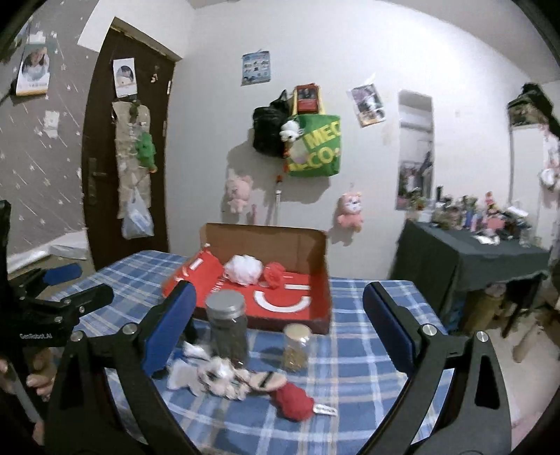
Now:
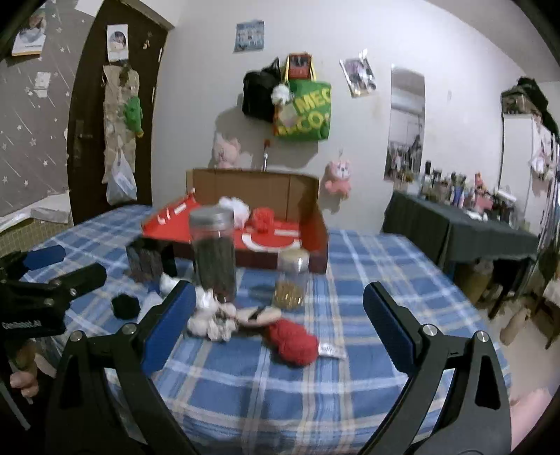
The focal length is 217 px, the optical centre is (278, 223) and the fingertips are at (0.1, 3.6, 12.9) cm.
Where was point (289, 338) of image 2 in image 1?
[291, 402]
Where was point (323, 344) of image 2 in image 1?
[318, 404]
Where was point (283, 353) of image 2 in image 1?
[285, 412]
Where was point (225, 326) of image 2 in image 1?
[240, 390]
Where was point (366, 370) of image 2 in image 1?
[352, 423]
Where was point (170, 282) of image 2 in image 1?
[192, 348]
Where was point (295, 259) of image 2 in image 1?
[299, 338]
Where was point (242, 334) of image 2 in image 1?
[254, 394]
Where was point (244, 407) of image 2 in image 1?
[253, 450]
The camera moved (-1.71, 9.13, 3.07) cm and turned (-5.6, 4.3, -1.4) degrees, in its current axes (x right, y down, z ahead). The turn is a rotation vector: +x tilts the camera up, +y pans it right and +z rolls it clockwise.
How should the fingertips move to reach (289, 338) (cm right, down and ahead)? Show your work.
Match in image 1: (291, 402)
Lens distortion: too large to triangulate
Depth ≈ 19.7 cm
Right of the camera ≈ 1.2 cm
Down from the camera ≈ 11.7 cm
From the fingertips = (right, down, depth) - fingertips = (1.2, 11.7, 19.7) - (0.1, 3.6, 12.9) = (1.1, 8.1, 6.8) cm
Between the fingers? no
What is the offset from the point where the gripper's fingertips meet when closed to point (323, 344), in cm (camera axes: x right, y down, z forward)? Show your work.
Match in image 1: (318, 404)
Lens distortion: too large to triangulate
Depth ≈ 20.5 cm
Right of the camera ≈ 4.9 cm
Down from the camera ≈ 13.1 cm
From the fingertips = (right, down, depth) - fingertips = (4.9, 13.1, 20.5) - (0.1, 3.6, 12.9) = (4.8, 9.5, 7.6) cm
Between the fingers? no
